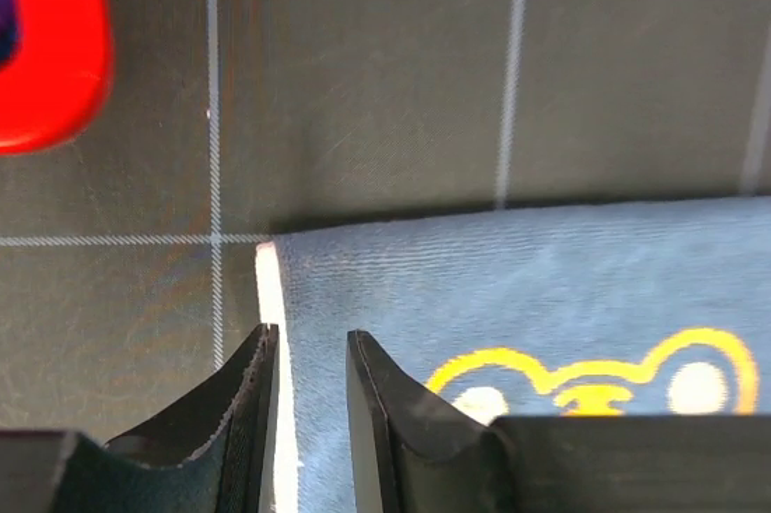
I'm aiming for the towel at (x=610, y=308): left or right from here? Answer: right
how far away is the towel at (x=610, y=308) from the camera in this shot Answer: roughly 21.2 cm
